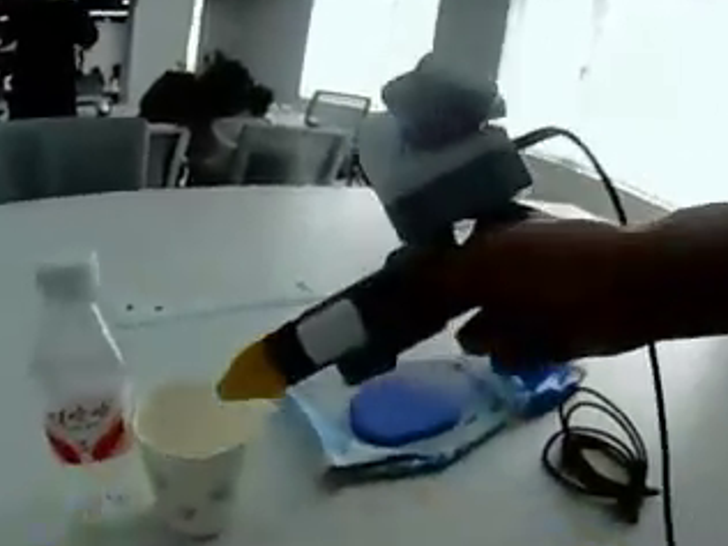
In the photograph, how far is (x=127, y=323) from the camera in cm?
46.5

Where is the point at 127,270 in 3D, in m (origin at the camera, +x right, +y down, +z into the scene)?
(-0.298, -0.009, 0.572)

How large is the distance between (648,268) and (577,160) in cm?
257.5

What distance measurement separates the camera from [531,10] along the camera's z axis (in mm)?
2537

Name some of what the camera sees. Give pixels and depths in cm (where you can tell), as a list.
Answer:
- small plastic bottle (81, 406): 21.9 cm
- white paper cup (192, 452)
- coiled black cable (602, 452)
- blue wipes pack (420, 420): 37.5 cm

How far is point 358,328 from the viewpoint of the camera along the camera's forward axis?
19.4 centimetres

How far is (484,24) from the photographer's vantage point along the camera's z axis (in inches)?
108.51

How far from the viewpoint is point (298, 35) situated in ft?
14.201

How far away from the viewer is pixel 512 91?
9.144 ft

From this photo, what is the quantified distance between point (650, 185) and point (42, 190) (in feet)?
8.288

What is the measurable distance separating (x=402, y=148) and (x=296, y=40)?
4.767 metres

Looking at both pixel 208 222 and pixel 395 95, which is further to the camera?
pixel 208 222

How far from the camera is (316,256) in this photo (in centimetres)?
67.4

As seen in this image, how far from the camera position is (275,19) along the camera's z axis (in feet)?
14.859

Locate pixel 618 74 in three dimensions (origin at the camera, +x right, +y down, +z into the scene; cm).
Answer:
(132.6, -107.0, 217.2)

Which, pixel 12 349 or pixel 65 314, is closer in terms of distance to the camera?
pixel 65 314

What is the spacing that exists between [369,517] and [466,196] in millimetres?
223

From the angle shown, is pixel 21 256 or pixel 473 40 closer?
pixel 21 256
